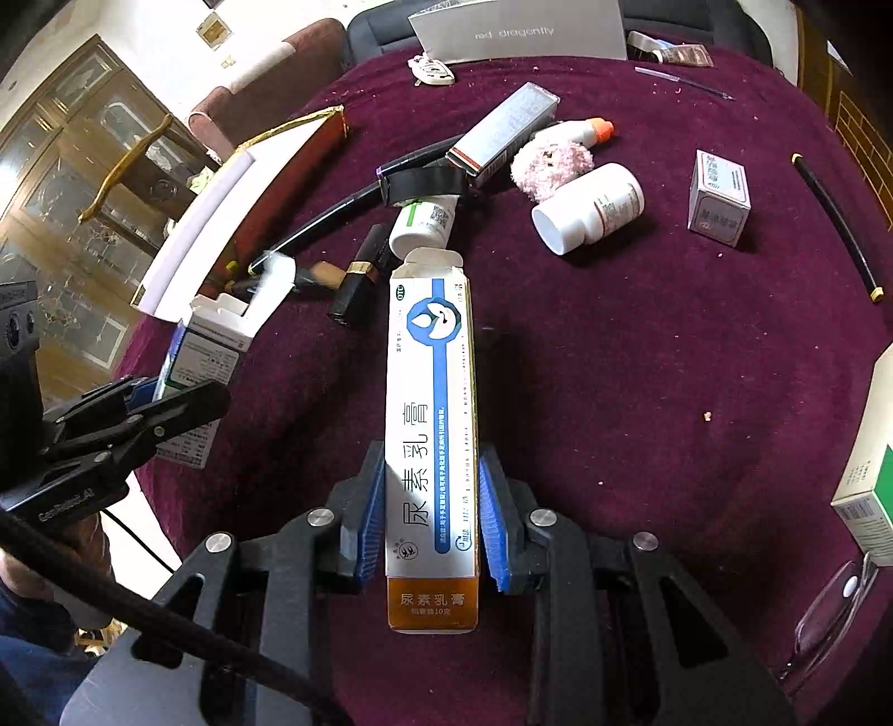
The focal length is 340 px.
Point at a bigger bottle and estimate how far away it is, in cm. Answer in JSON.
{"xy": [591, 209], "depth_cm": 14.8}
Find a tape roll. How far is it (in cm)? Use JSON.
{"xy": [423, 185], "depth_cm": 18.3}
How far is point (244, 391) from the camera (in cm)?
23.2
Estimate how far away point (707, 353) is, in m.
0.126
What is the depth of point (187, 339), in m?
0.124
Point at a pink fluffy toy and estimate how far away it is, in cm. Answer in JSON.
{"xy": [550, 162], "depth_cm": 17.4}
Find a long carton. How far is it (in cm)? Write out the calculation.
Location: (430, 424)
Edges: (385, 441), (477, 440)
Apparent size = sqrt((477 - 385)^2 + (441 - 440)^2) = 92 px
Physical size: about 3.0 cm
Distance = focal length * physical size / apparent size = 340 * 3.0 / 92 = 11.1 cm
